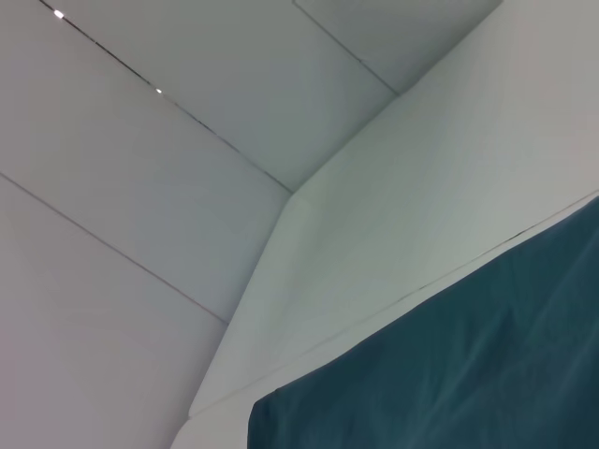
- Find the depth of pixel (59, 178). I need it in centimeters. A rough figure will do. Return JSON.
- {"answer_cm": 106}
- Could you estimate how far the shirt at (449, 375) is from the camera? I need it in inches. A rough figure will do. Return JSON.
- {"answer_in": 17}
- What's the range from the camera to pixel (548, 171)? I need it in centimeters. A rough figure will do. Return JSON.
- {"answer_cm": 50}
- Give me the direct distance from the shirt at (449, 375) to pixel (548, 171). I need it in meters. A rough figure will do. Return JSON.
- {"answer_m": 0.20}
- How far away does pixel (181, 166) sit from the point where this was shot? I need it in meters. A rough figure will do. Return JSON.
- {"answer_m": 1.21}
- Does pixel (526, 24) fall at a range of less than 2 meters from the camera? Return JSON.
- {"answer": true}
